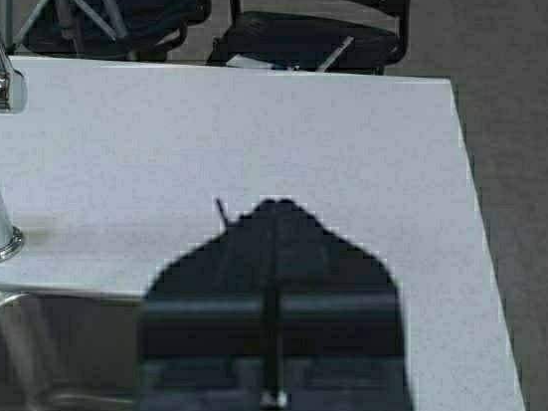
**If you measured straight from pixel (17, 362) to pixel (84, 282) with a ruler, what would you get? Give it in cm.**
It comes to 8.9 cm.

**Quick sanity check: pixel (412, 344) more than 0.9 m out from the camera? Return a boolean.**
False

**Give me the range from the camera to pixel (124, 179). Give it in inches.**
It's 29.3 in away.

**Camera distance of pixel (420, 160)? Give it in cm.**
Close to 75.0 cm.

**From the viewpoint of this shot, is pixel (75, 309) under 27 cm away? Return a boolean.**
False

